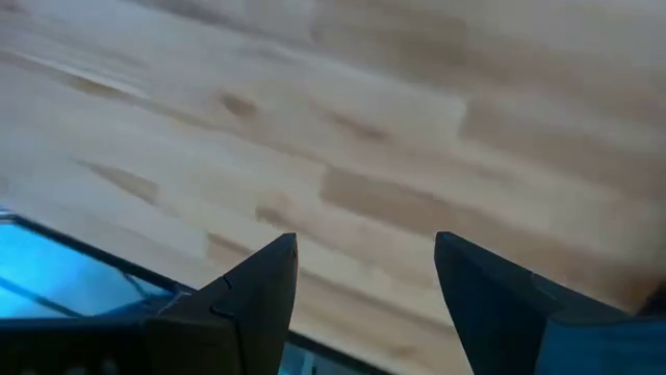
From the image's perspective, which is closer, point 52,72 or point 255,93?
point 255,93

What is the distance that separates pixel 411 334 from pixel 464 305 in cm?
31.6

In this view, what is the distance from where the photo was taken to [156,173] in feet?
1.279

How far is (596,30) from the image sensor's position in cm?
23.6

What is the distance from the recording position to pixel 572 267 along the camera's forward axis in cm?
29.8

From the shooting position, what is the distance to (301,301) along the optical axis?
0.396 metres

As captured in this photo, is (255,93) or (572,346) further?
(255,93)

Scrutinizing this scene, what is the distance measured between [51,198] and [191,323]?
557mm

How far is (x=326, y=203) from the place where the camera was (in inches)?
13.48

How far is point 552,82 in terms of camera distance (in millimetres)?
254

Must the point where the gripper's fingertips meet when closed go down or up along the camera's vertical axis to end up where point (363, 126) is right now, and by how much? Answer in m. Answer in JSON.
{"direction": "up", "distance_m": 0.074}

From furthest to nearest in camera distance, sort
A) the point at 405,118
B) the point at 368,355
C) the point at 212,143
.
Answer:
the point at 368,355
the point at 212,143
the point at 405,118

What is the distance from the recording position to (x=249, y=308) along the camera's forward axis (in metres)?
0.063

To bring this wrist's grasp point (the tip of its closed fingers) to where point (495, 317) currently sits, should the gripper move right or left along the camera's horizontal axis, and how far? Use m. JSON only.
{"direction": "right", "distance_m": 0.023}

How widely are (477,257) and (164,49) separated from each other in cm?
35.8

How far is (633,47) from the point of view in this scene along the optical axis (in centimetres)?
23.4

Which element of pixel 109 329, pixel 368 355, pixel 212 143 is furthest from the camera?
pixel 368 355

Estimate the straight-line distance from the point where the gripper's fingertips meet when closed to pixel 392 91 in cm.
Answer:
20.8

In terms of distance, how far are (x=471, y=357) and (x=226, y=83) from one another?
31.6 cm

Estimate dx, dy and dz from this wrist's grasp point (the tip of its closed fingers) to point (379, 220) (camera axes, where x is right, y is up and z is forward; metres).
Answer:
(0.028, -0.013, 0.224)

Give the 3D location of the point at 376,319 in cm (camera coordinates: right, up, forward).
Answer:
(4.1, -14.6, 37.6)

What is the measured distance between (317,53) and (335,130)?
0.225ft

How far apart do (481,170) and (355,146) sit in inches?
4.41

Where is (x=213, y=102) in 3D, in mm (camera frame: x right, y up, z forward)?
(-126, 86, 337)

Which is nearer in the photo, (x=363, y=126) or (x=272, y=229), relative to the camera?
(x=363, y=126)

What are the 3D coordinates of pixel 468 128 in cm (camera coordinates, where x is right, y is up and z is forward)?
(10.8, 5.0, 28.1)

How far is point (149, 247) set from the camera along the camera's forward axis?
436 millimetres
